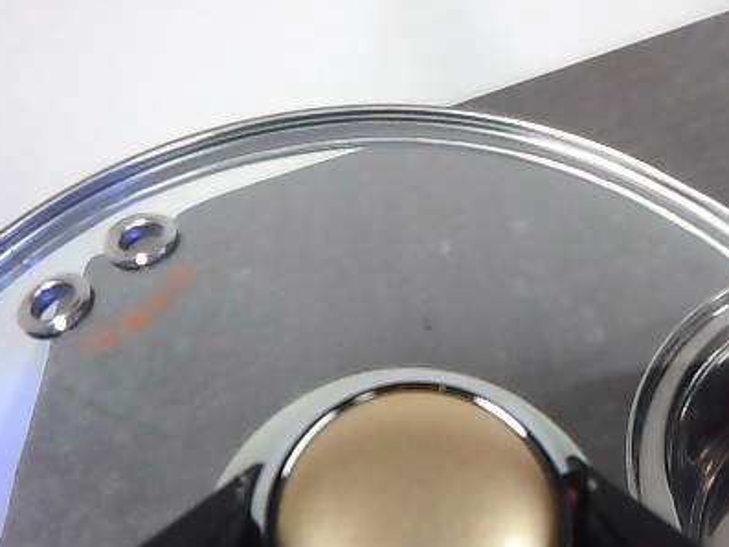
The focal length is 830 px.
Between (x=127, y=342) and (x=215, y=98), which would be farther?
(x=215, y=98)

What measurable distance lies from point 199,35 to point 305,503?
2.340 feet

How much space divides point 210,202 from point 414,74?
230 millimetres

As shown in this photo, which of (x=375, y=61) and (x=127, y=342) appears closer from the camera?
(x=127, y=342)

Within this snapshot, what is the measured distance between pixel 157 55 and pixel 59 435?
13.47 inches

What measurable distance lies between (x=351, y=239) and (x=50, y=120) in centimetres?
31.4

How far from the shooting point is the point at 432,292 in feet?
2.063

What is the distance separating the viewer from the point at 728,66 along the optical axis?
752mm

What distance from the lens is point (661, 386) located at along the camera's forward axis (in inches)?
14.37

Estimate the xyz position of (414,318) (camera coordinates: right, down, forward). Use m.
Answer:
(0.037, 0.034, 0.623)

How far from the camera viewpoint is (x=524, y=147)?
18.7 centimetres

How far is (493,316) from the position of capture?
1.938 feet

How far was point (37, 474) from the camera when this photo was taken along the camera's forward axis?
65.8 centimetres

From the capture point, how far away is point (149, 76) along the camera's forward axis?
78.2 centimetres

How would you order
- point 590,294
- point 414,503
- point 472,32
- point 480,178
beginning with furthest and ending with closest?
point 472,32 → point 480,178 → point 590,294 → point 414,503

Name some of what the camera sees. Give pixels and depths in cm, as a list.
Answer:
- lid (368,300): 65.2 cm

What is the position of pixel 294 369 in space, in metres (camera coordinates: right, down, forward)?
(-0.053, 0.073, 0.633)

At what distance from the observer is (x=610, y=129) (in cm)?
74.5
